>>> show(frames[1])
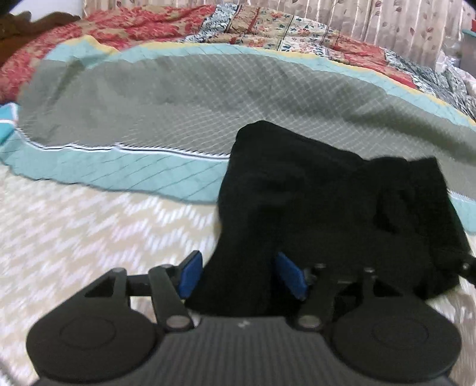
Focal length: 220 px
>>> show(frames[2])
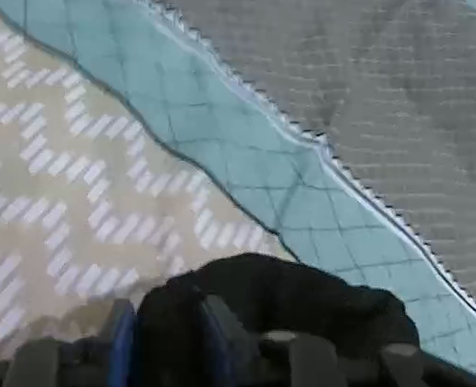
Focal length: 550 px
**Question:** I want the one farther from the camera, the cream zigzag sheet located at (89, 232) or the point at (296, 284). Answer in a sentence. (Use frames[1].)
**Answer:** Between the point at (296, 284) and the cream zigzag sheet located at (89, 232), the one that lies farther from the camera is the cream zigzag sheet located at (89, 232).

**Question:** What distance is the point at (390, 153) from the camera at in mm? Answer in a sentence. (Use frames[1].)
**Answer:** The z-distance from the camera to the point at (390, 153) is 323 mm.

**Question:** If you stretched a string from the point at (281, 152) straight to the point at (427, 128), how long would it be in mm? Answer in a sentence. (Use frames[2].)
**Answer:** The distance of the point at (281, 152) from the point at (427, 128) is about 163 mm.

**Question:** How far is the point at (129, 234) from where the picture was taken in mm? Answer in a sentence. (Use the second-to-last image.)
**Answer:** The point at (129, 234) appears at a camera distance of 210 mm.

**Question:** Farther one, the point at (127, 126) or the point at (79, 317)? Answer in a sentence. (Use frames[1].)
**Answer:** Measured from the camera, the farther of the point at (127, 126) and the point at (79, 317) is the point at (127, 126).

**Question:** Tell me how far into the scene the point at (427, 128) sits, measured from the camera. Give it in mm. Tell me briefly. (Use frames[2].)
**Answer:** The point at (427, 128) is at a depth of 418 mm.

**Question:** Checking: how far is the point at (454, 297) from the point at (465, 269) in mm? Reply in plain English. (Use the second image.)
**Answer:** Straight-line distance, the point at (454, 297) to the point at (465, 269): 33 mm.

